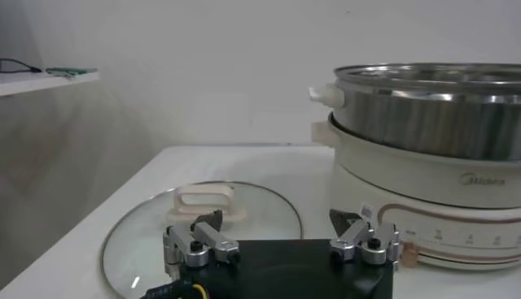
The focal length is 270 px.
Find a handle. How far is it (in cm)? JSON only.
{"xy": [192, 209], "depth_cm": 39.7}
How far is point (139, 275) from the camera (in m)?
0.33
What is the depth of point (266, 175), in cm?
57.0
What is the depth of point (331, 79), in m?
0.67
